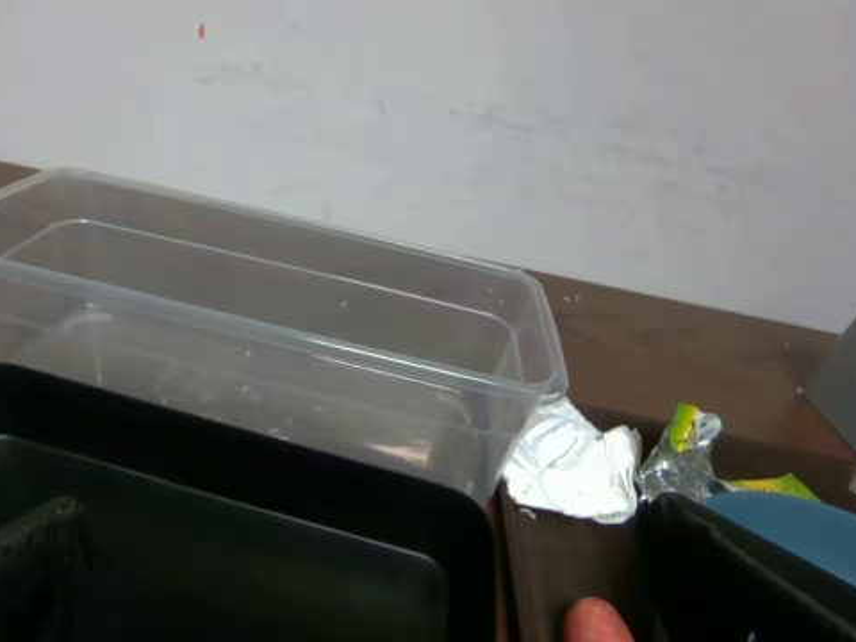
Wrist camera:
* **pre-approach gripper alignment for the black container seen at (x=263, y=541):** 5 centimetres to the left, then 14 centimetres down.
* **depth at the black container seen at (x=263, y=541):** 28 centimetres.
